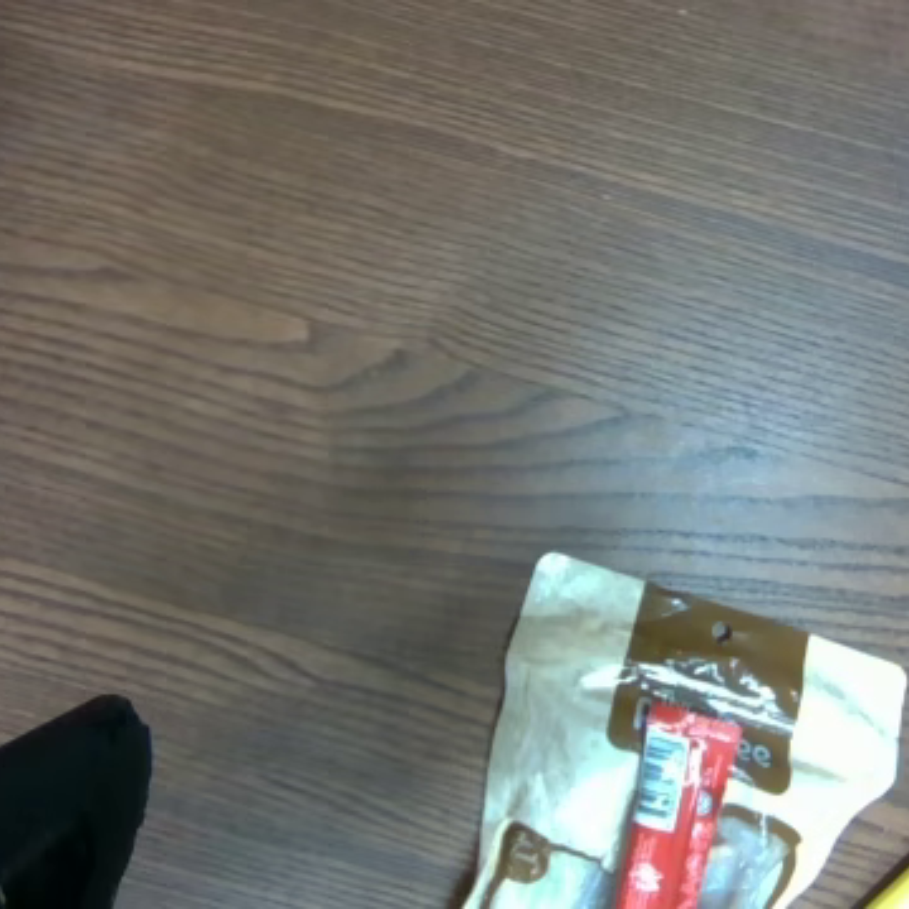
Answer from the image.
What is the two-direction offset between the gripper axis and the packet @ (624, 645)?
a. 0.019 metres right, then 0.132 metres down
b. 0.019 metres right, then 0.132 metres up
a
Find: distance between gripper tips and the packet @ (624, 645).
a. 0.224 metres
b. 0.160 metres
a
